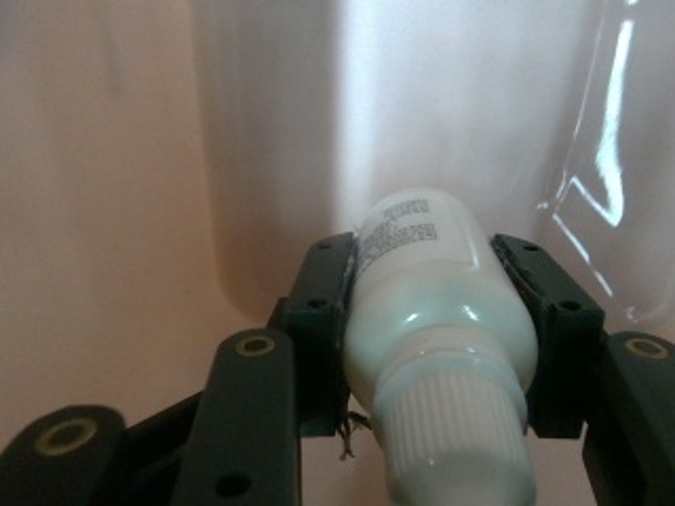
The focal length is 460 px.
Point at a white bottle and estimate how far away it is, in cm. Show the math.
Pixel: (441, 332)
Endpoints: (346, 346), (534, 346)
Size in the image = 534 - 346 = 188 px
Real size ≈ 3.1 cm
Depth = focal length * real size / size in the image = 460 * 3.1 / 188 = 7.6 cm
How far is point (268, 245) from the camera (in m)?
0.14
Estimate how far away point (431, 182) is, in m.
0.13
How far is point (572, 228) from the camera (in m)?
0.13
